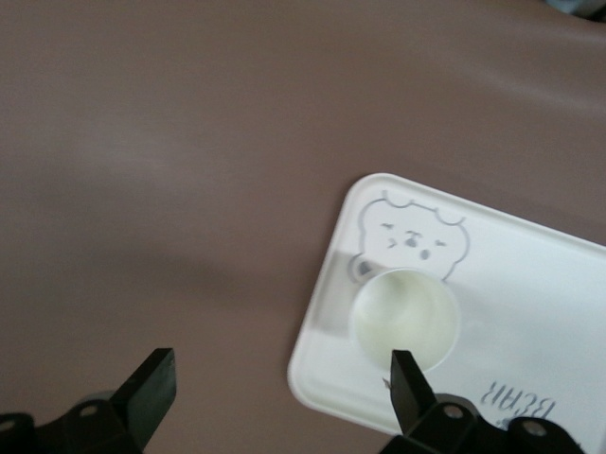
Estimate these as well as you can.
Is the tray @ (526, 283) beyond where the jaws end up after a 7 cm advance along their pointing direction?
yes

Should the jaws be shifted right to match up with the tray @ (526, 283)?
yes

